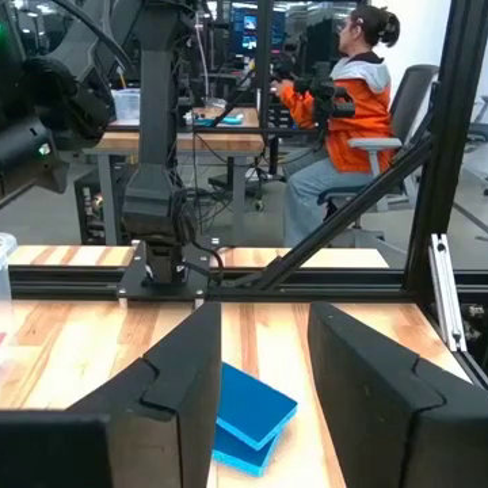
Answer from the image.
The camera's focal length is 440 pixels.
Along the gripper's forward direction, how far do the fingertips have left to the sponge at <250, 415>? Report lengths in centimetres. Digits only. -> 22.5
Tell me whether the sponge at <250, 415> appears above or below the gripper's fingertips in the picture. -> below
